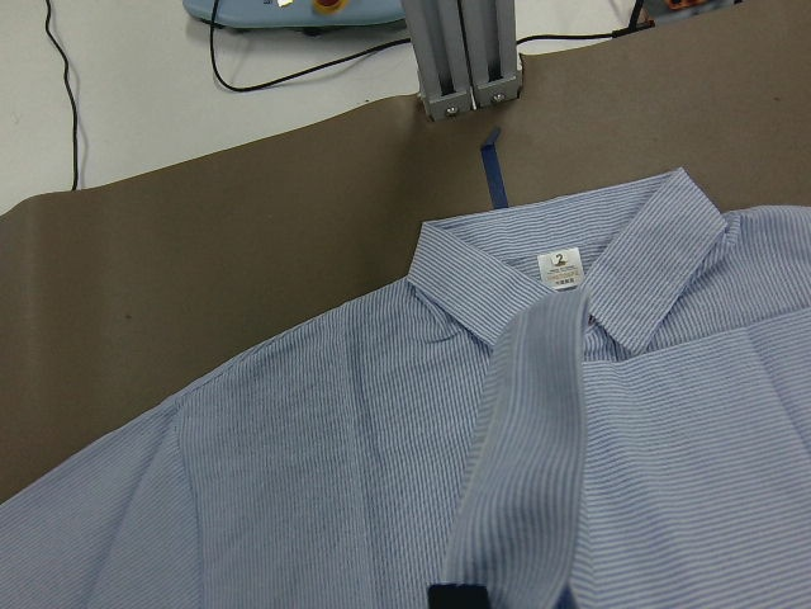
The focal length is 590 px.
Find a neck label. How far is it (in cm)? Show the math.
Position in the image: (561, 270)
Opposite edges: (540, 274), (582, 265)
Span in pixels = √((582 − 540)² + (274 − 265)²) = 43 px
Actual span ≈ 2.7 cm
Distance from the camera = focal length × actual span / span in pixels = 590 × 2.7 / 43 = 37.0 cm
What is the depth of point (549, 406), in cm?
20.0
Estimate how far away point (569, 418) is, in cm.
19.5
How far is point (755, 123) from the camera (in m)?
0.37
